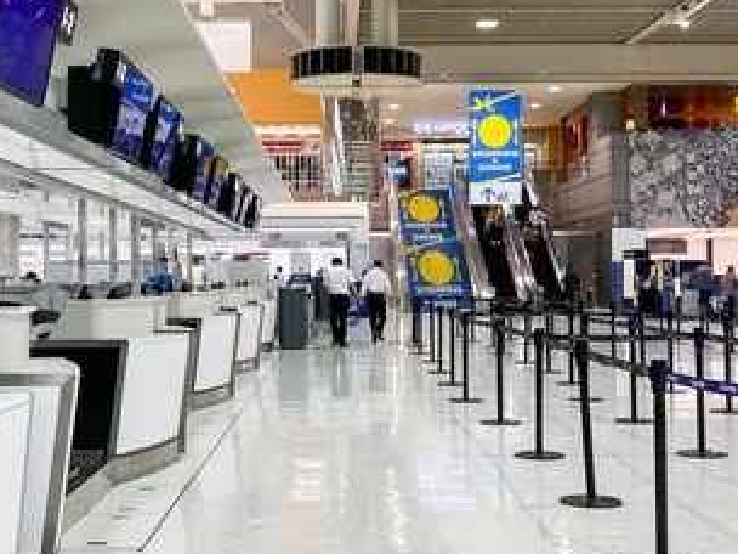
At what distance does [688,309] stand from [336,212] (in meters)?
8.79

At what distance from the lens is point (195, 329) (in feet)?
27.2

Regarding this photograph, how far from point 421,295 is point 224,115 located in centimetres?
676

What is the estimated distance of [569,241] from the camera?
33627 millimetres

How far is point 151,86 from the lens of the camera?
1009 centimetres

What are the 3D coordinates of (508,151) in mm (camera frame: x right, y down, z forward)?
(2031, -1827, 16298)

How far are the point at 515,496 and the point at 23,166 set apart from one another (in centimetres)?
557

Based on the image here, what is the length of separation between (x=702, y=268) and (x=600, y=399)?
757 inches

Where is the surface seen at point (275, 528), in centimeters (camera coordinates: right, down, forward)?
(-47, 128, 525)

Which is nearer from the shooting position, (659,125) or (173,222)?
(173,222)

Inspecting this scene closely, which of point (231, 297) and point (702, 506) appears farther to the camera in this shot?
point (231, 297)

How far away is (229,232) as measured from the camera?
914 inches

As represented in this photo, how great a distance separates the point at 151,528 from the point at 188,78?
6.59 meters

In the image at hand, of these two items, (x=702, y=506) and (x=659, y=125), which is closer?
(x=702, y=506)

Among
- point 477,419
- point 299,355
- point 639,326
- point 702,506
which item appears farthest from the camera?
point 299,355

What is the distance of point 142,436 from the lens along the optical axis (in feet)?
22.0

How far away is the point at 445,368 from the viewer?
596 inches

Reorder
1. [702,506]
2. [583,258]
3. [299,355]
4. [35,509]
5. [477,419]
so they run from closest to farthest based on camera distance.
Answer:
[35,509] → [702,506] → [477,419] → [299,355] → [583,258]

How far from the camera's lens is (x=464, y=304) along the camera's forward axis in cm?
2086

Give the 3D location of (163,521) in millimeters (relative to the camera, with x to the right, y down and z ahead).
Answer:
(-1079, 1288, 5397)

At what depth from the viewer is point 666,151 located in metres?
29.9

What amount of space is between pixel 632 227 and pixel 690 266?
1.85 m

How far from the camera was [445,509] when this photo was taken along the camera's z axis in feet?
18.9
